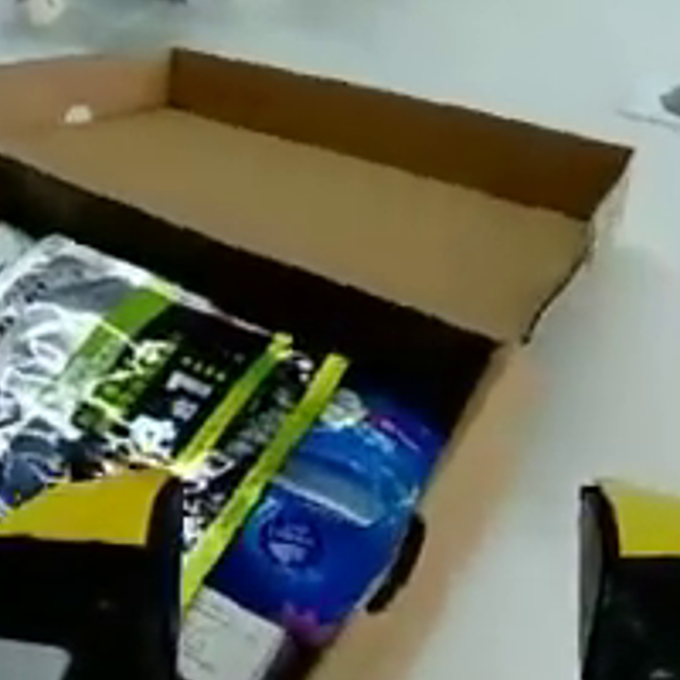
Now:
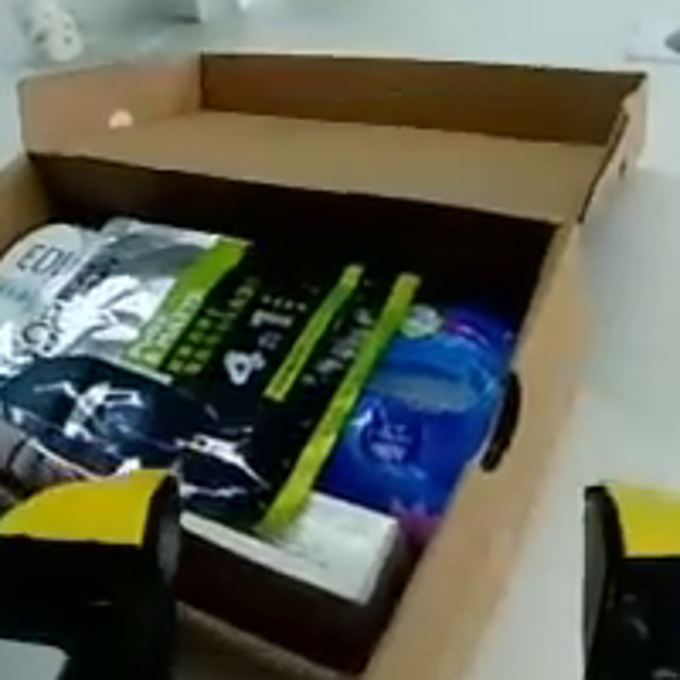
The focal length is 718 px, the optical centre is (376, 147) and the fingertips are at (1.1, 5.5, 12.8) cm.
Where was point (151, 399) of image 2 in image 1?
[59, 452]
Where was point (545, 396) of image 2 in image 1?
[458, 517]
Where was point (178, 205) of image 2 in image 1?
[115, 231]
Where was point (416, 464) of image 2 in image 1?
[315, 568]
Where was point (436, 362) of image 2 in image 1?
[351, 461]
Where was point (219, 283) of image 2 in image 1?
[142, 332]
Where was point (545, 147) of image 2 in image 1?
[517, 215]
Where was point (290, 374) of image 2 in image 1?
[200, 450]
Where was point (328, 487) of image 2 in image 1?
[220, 584]
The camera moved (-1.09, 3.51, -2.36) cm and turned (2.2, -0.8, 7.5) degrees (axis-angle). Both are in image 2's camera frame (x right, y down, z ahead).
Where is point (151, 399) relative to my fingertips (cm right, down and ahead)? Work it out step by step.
Match in image 1: (59, 452)
Lens distortion: too large to triangulate
Estimated depth ≈ 22.5 cm
Right of the camera ≈ -7.7 cm
Down from the camera ≈ 8.6 cm
Offset = (right, down, depth) - fingertips = (-7.7, 8.6, 22.5) - (1.1, 5.5, 12.8) = (-8.8, 3.1, 9.7) cm
Between the fingers? no
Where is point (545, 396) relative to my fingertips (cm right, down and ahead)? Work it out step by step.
Match in image 1: (458, 517)
Lens distortion: too large to triangulate
Estimated depth ≈ 21.1 cm
Right of the camera ≈ 5.3 cm
Down from the camera ≈ 7.8 cm
Offset = (right, down, depth) - fingertips = (5.3, 7.8, 21.1) - (1.1, 5.5, 12.8) = (4.2, 2.3, 8.3) cm
Between the fingers? no
